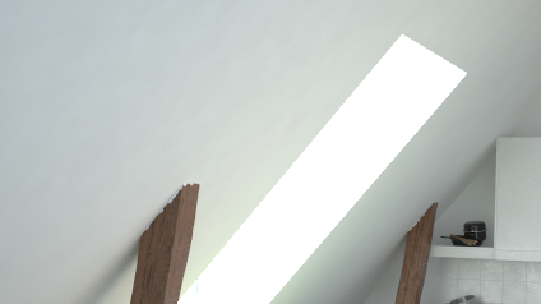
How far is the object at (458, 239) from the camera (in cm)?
876.5
